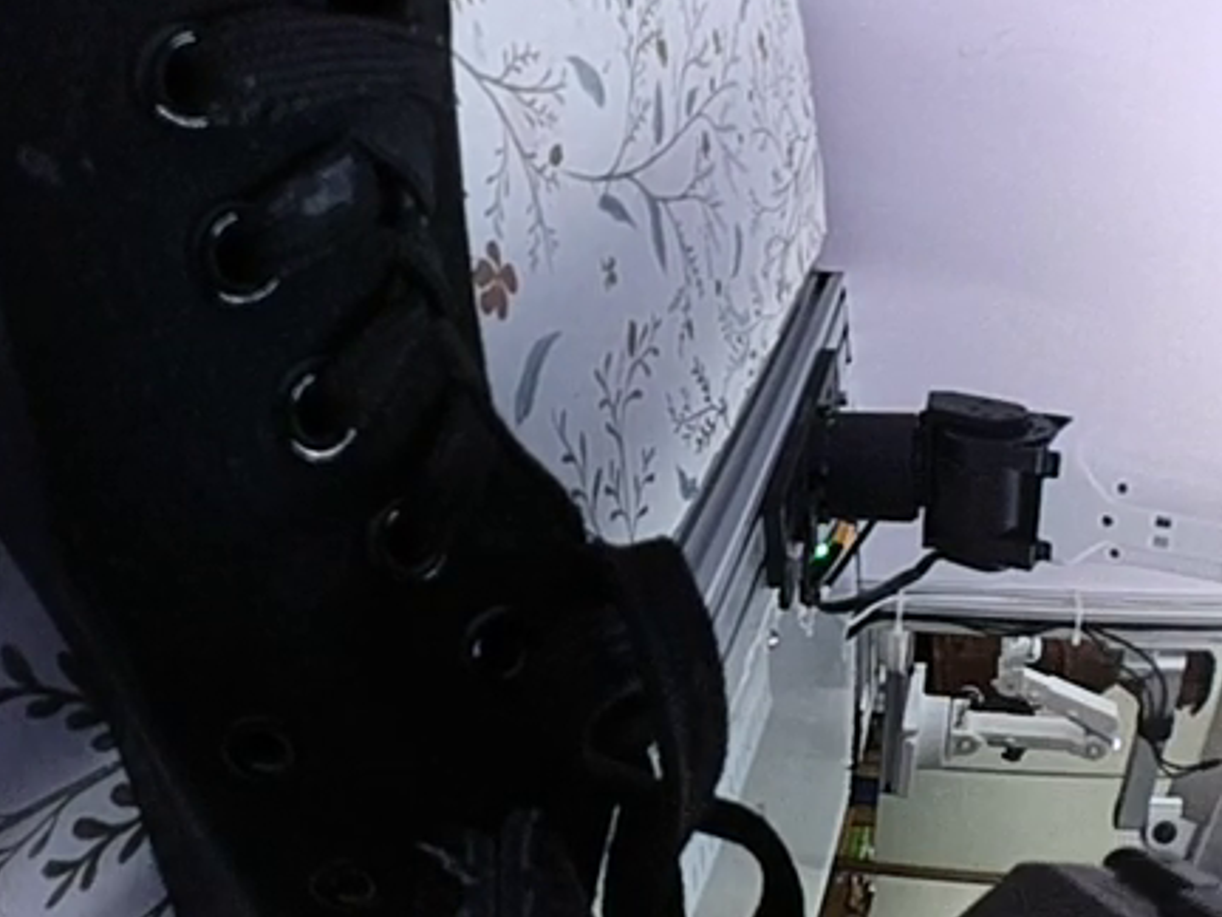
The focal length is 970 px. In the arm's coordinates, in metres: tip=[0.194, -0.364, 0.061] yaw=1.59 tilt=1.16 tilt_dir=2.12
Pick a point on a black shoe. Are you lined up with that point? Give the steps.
Black shoe: pixel (137, 86)
Going straight down, the gripper lands at: (393, 834)
Gap right in the picture ≈ -0.034 m
Gap up in the picture ≈ 0.075 m
Picture right, in the arm's axes = (cos(yaw), sin(yaw)) = (cos(1.59), sin(1.59)) = (-0.019, 1.000)
Picture up, in the arm's axes = (-sin(yaw), cos(yaw)) = (-1.000, -0.019)
Move = gap right × picture right + gap up × picture up = -0.034 × (-0.019, 1.000) + 0.075 × (-1.000, -0.019) = (-0.074, -0.035) m
Goal = tip + move = (0.194, -0.364) + (-0.074, -0.035) = (0.120, -0.399) m
Length of the move = √((-0.074)² + (-0.035)²) = 0.082 m
Lined up (within 0.02 m)? 0.082 ≥ 0.02, so no
